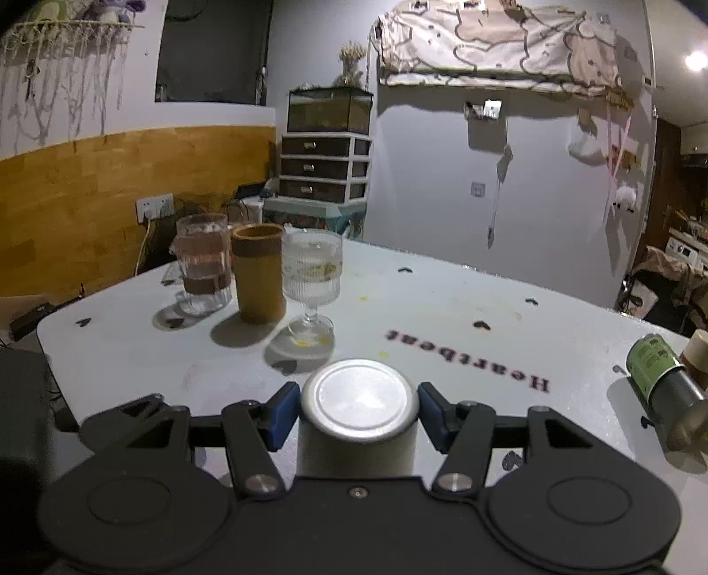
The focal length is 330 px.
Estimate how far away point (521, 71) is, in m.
0.846
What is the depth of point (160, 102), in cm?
89.6
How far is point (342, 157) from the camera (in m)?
1.154
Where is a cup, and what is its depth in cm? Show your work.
Pixel: (357, 424)
Opposite edges: (301, 415), (415, 423)
Span in the image = √((415 - 301)² + (423 - 415)²) = 114 px
True span ≈ 4.3 cm
Distance = focal length · true span / span in the image = 330 · 4.3 / 114 = 12.4 cm
